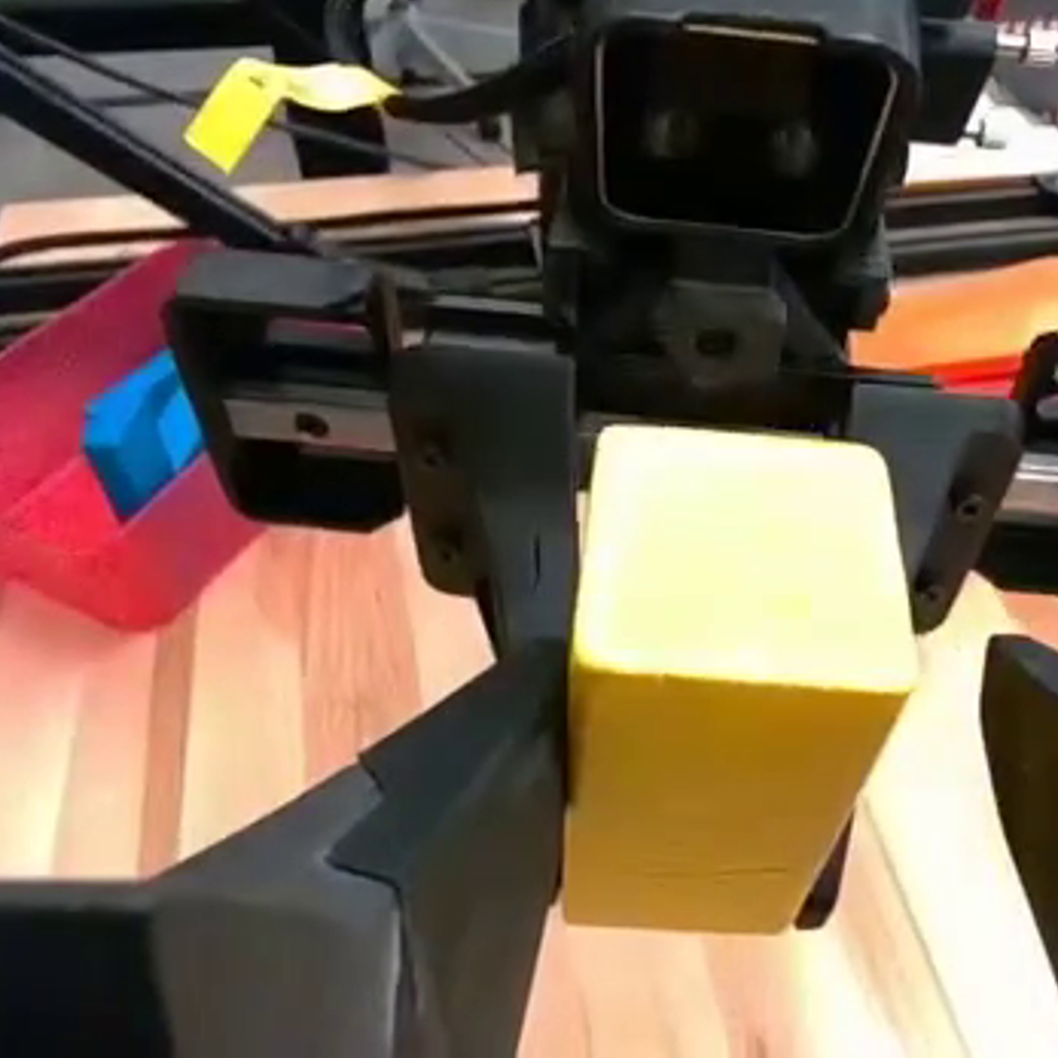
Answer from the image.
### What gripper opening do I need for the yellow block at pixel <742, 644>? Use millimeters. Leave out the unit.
30

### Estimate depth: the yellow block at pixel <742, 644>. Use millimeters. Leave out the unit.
87

